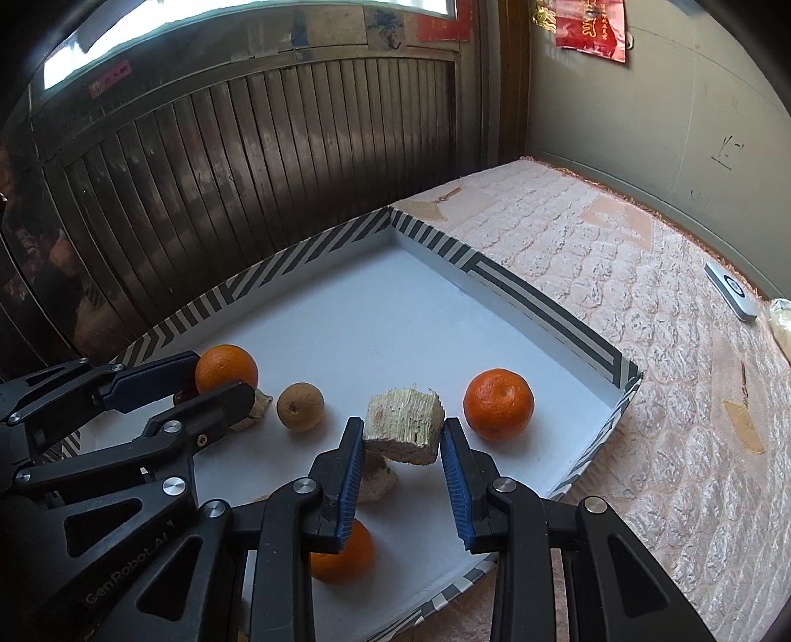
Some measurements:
The orange at (498, 400) is fixed in place. Closer to the camera or farther from it: which way does the tray at (380, 301) have to go to reach it?
A: closer
B: farther
=> A
The tray at (380, 301) doesn't move, so does the pale chunk at (405, 420) have to travel farther from the camera or closer to the camera to get to it?
A: closer
B: farther
=> B
Ignoring horizontal offset, is the pale chunk at (405, 420) down or up from the tray at (380, 301) in the frame?
A: up
B: down
=> B
Is the pale chunk at (405, 420) too wide to be grasped by fingers that can open only to 40 mm?
A: Yes
B: No
=> B
